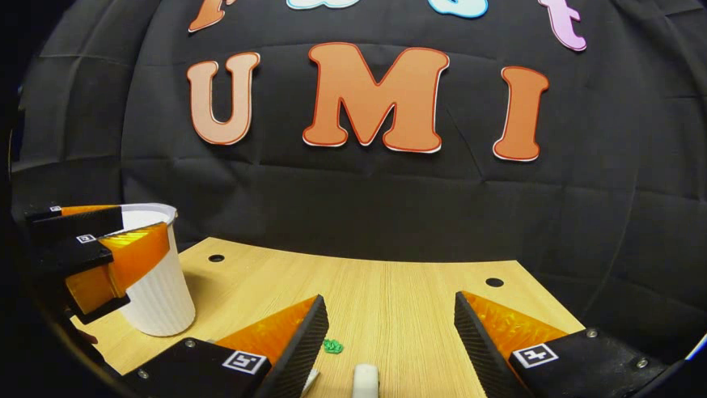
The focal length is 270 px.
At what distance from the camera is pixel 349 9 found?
0.538 meters

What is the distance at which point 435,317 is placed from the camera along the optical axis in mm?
466

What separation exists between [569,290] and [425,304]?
635 millimetres

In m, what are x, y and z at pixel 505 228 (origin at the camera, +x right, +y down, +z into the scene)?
(0.435, 0.105, 0.649)

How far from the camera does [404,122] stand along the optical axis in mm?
596

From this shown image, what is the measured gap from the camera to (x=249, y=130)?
2.158 feet

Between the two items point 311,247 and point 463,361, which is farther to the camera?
point 311,247

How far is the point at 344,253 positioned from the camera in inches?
29.08

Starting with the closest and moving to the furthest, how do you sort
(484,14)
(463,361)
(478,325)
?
(478,325) → (463,361) → (484,14)

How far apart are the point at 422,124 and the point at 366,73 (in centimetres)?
20.5

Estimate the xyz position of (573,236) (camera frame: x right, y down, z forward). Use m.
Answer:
(0.699, 0.158, 0.605)

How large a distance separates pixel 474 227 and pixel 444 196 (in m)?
0.142

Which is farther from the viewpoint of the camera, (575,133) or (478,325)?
(575,133)

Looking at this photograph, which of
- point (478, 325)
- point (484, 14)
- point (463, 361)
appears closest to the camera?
point (478, 325)

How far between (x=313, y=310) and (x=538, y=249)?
802mm

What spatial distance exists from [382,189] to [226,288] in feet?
1.590

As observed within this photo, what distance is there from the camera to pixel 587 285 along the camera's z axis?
0.608m

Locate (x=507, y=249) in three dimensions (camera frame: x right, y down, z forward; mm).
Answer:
(457, 183, 667)

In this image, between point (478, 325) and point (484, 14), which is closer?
point (478, 325)

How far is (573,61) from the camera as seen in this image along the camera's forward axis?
466mm

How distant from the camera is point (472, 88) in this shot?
0.555 m

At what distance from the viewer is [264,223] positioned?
0.733 meters

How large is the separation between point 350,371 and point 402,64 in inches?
29.11
